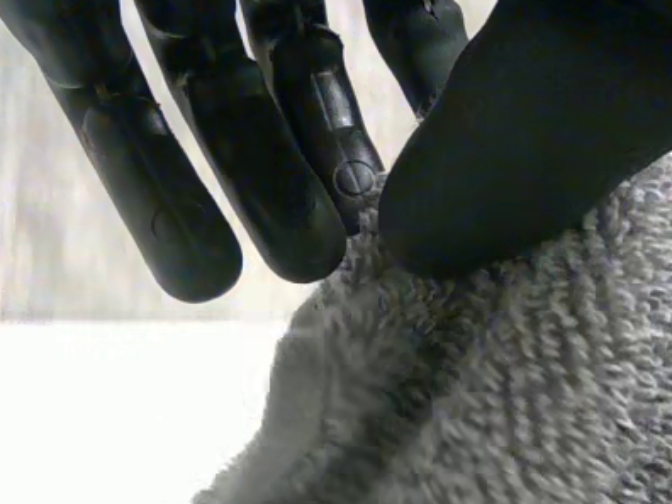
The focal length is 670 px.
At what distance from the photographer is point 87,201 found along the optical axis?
66.0 centimetres

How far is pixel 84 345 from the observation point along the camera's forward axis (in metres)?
0.647

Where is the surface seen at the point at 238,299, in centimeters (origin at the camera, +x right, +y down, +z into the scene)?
(-11.0, 5.5, 76.3)

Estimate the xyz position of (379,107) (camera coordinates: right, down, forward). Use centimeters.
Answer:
(5.2, -16.8, 79.0)

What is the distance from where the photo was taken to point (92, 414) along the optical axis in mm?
510

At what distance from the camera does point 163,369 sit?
0.624 m

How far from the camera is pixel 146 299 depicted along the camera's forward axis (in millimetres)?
711

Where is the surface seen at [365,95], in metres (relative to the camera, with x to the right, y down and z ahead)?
(0.035, -0.179, 0.777)

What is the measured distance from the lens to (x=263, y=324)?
78.7 centimetres

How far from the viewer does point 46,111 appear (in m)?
0.624

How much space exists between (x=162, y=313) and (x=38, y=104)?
0.777 ft

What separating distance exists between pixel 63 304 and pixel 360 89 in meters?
0.393

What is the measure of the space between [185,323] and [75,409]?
0.231 meters

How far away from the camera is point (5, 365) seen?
56.9cm

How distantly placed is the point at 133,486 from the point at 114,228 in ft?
1.053

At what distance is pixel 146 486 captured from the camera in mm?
424
